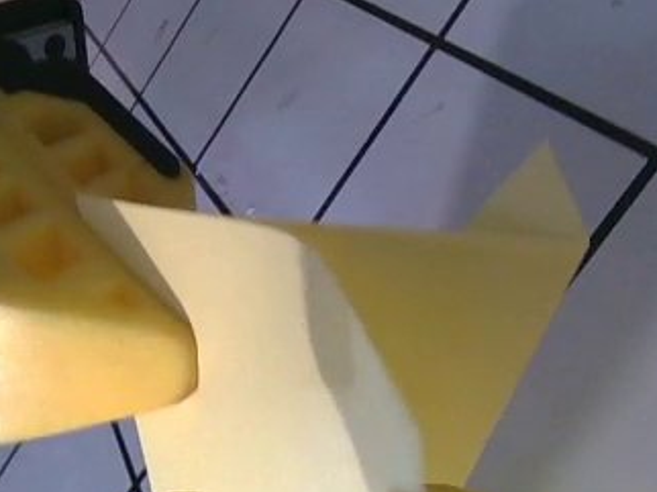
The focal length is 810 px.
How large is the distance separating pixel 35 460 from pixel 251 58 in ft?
0.711

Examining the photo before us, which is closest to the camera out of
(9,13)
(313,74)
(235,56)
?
(9,13)

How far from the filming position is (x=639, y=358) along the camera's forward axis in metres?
0.184

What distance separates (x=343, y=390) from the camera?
0.366 feet

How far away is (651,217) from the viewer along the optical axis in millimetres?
194

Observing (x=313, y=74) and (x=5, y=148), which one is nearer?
(x=5, y=148)

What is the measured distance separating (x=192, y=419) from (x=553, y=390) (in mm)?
98

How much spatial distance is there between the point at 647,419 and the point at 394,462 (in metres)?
0.089

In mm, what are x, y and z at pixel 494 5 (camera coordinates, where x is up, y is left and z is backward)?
(77, -53, -260)

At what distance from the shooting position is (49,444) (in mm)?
375

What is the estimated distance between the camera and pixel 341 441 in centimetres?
11.6

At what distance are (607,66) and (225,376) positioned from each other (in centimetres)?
14.7

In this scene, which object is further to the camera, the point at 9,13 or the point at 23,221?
the point at 9,13

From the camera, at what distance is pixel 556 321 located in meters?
0.203

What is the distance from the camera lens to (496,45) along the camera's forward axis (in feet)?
0.828

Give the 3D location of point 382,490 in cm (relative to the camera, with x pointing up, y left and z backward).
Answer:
(-3.5, -0.8, -11.5)

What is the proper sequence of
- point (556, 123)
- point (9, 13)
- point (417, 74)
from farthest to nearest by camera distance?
1. point (417, 74)
2. point (556, 123)
3. point (9, 13)

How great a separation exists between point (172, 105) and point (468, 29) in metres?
0.192

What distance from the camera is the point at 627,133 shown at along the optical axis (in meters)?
0.207

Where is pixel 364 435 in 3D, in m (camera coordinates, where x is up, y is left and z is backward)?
(-0.026, -0.005, -0.113)

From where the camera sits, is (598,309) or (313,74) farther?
(313,74)

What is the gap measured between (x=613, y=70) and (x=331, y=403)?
145 millimetres

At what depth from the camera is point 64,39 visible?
0.596 ft
